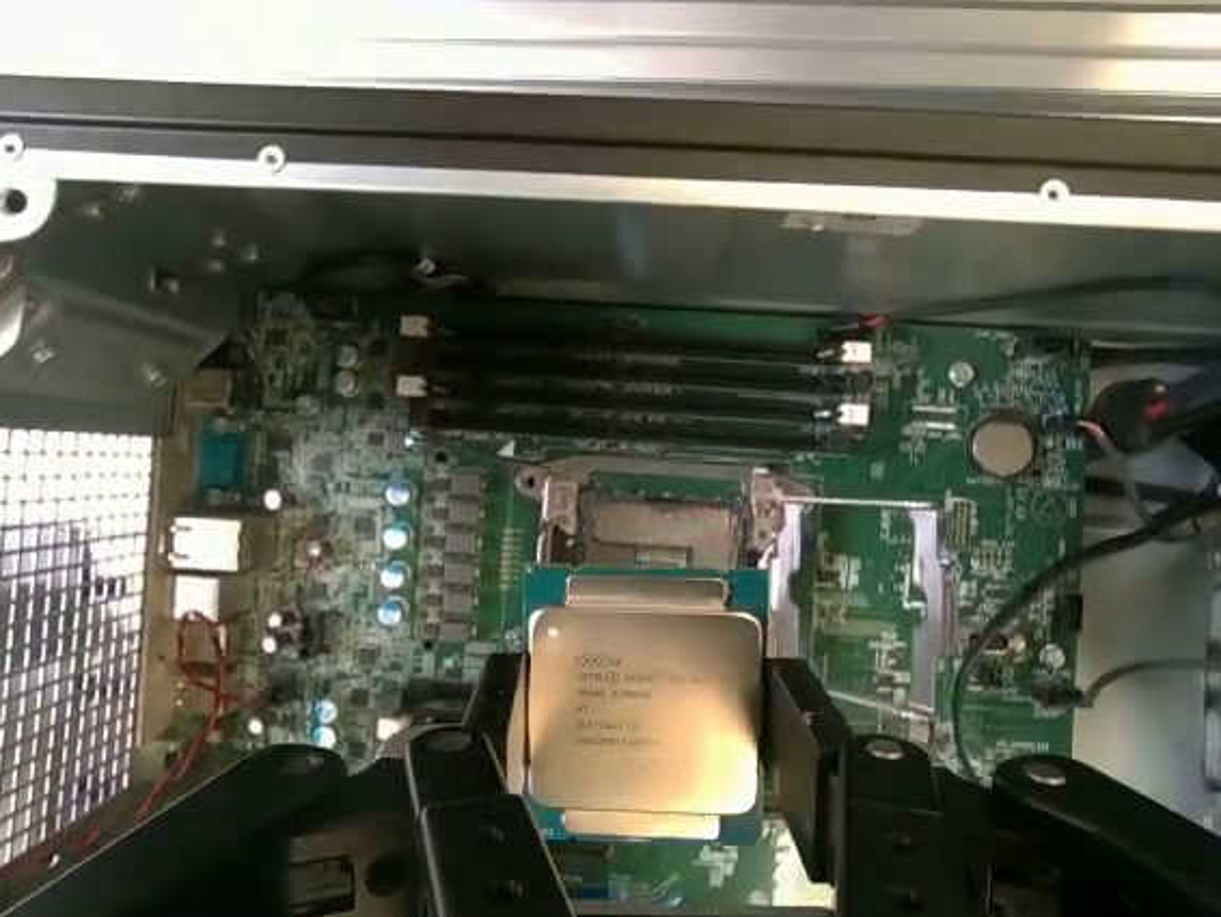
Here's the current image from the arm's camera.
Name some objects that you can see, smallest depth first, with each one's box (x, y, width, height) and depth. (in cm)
- metal CPU socket: [526, 606, 238, 210]; 14.4 cm
- green motherboard: [183, 291, 906, 617]; 30.6 cm

